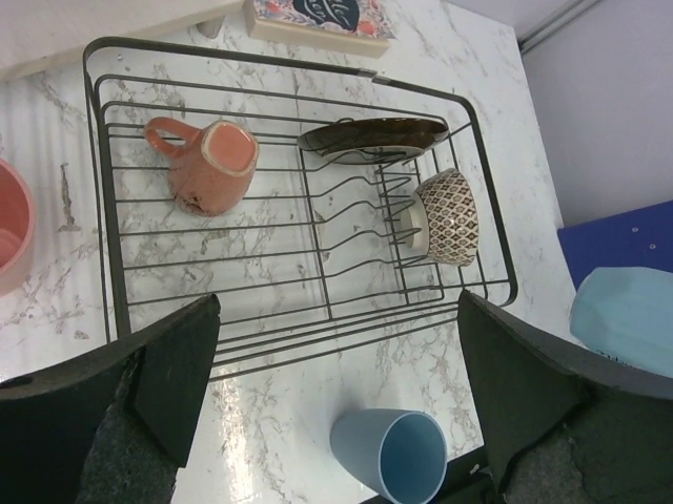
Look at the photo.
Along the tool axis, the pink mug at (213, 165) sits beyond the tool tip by 17.0 centimeters.
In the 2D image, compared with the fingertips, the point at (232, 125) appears higher.
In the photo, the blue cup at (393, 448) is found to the right of the gripper.
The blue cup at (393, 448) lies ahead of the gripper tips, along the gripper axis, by 3.2 centimeters.
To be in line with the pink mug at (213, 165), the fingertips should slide 9.5 centimeters left.
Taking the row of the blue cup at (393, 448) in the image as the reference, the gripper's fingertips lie above it.
